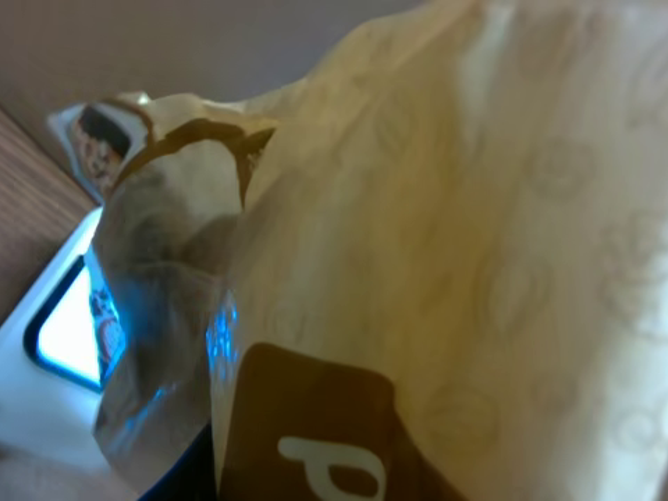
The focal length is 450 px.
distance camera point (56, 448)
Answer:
25.3 cm.
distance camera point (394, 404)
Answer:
6.7 cm.
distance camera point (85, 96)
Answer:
29.3 cm.
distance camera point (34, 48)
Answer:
28.3 cm.
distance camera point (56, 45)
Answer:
27.6 cm.
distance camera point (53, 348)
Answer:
21.3 cm.
